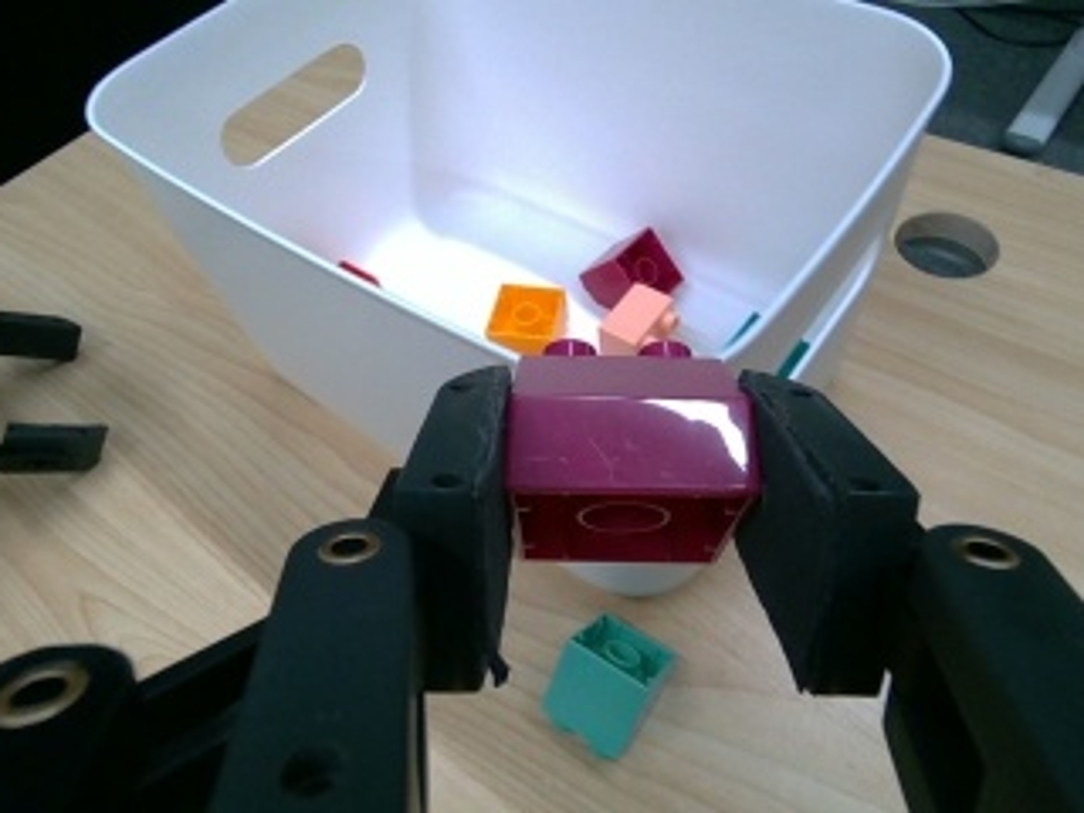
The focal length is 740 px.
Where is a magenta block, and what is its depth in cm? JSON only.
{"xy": [631, 465], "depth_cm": 9.6}
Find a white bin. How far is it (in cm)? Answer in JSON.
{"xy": [553, 127], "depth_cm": 36.5}
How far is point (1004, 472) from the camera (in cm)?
29.8
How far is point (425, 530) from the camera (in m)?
0.077
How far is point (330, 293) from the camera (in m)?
0.206
